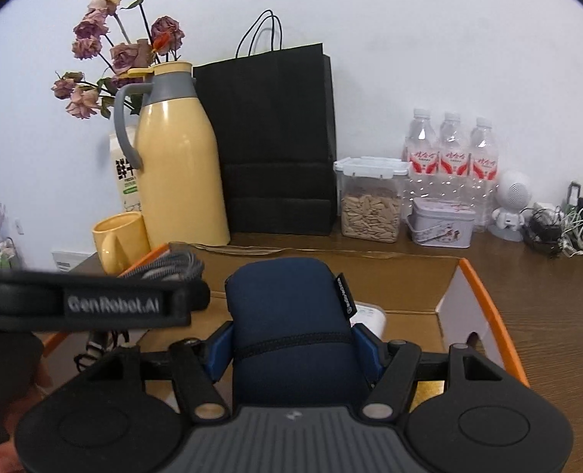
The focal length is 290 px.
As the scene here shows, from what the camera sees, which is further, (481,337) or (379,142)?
(379,142)

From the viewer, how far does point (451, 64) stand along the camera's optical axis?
41.2cm

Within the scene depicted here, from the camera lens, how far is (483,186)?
440mm

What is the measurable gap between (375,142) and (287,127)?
186 mm

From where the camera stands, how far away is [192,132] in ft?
1.230

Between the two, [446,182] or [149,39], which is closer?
[149,39]

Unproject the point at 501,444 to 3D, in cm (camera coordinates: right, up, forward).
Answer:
(4.2, -4.0, 3.3)

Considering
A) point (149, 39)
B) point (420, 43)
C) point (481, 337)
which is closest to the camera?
point (481, 337)

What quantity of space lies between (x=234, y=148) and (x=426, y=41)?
0.428m

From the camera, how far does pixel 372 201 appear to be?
43.3 cm

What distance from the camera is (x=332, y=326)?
12.3 cm

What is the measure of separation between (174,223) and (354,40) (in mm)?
466

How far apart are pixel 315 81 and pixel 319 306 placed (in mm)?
384

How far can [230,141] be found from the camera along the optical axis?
48.5cm

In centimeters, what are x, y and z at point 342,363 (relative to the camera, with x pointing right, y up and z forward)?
(2.1, -5.2, 10.9)

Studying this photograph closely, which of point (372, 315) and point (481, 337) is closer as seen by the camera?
point (481, 337)

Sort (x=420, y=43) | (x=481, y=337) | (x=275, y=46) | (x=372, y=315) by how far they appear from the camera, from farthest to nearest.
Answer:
(x=275, y=46)
(x=420, y=43)
(x=372, y=315)
(x=481, y=337)

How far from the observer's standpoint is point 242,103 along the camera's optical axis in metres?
0.452

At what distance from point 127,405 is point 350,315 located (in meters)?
0.110

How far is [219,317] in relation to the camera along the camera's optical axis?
0.293 m

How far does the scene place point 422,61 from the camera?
42.8 cm

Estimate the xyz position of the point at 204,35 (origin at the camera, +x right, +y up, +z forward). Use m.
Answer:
(-0.194, 0.458, 0.501)

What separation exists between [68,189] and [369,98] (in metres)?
0.989
